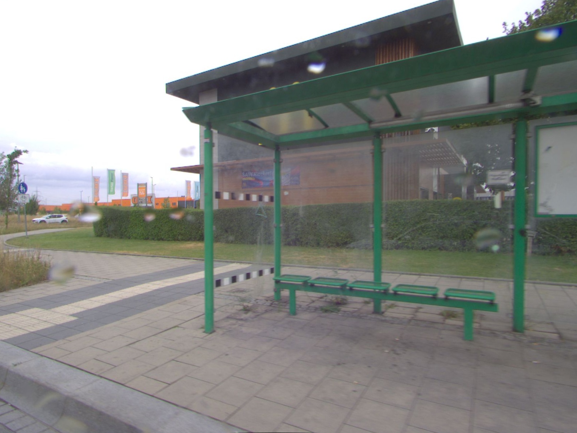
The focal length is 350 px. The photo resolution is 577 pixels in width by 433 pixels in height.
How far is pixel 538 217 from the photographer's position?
3736 mm

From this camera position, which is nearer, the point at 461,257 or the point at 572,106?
the point at 572,106

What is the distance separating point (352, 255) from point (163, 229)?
988cm

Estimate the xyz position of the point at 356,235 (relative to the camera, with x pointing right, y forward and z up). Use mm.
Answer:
(2139, 11231, -559)

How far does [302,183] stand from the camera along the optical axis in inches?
751

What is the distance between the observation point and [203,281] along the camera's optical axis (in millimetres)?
6767

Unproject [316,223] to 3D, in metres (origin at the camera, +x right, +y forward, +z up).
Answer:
(0.94, 12.04, -0.24)

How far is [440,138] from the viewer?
4191 millimetres

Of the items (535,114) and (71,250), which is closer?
(535,114)

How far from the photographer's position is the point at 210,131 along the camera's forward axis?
392 cm

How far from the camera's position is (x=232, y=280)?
6894mm

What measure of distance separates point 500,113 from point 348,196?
46.0 ft

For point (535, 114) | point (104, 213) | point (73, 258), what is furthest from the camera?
point (104, 213)

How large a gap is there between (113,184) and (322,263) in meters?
65.1

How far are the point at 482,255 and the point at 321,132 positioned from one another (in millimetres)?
6501

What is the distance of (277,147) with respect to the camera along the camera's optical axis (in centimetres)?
523

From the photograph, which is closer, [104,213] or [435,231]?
[435,231]

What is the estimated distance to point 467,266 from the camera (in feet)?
24.9

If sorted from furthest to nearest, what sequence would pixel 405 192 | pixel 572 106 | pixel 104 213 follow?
pixel 104 213
pixel 405 192
pixel 572 106

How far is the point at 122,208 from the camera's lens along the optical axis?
18.1 m

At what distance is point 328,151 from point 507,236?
7.07m

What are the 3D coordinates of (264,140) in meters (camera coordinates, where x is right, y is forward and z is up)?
(-0.33, 4.86, 1.00)

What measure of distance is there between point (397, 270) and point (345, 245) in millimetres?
4126
